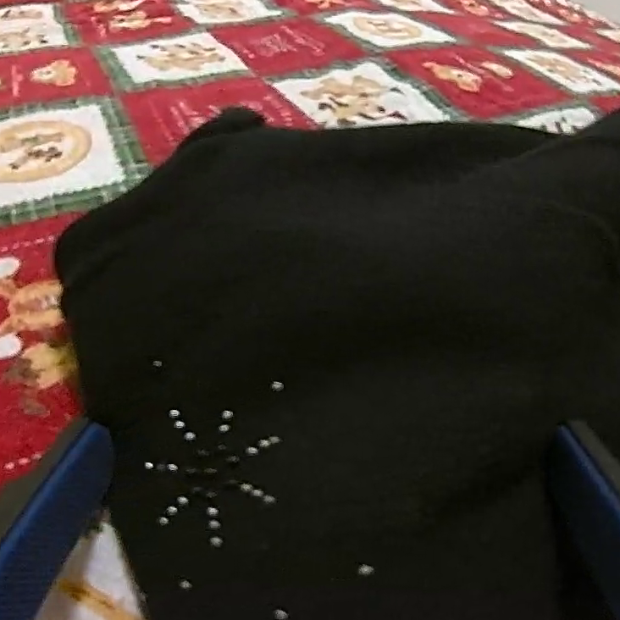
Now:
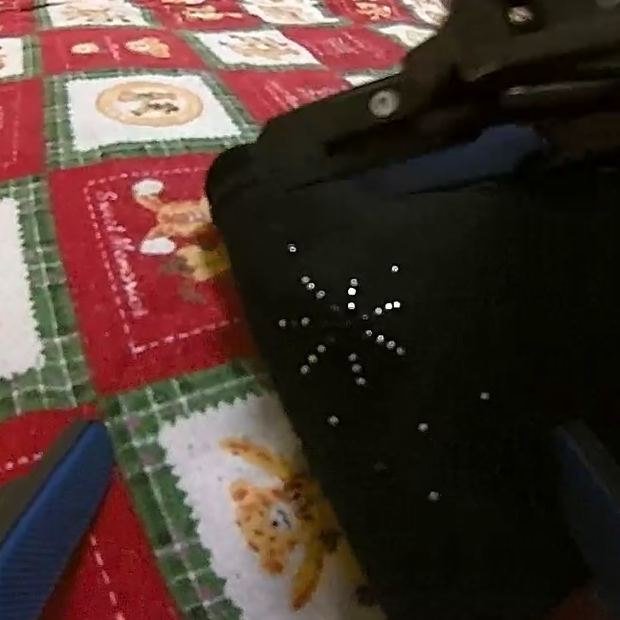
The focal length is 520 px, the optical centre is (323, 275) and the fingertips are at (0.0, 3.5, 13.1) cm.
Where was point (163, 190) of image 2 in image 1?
[19, 269]
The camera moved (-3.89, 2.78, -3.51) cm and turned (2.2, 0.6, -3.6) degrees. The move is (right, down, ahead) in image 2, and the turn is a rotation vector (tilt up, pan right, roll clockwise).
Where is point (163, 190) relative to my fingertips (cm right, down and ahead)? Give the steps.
Match in image 1: (19, 269)
Lens distortion: too large to triangulate
Depth ≈ 17.6 cm
Right of the camera ≈ -5.7 cm
Down from the camera ≈ -3.0 cm
From the fingertips = (right, down, depth) - fingertips = (-5.7, -3.0, 17.6) - (0.0, 3.5, 13.1) = (-5.7, -6.5, 4.5) cm
Between the fingers? no
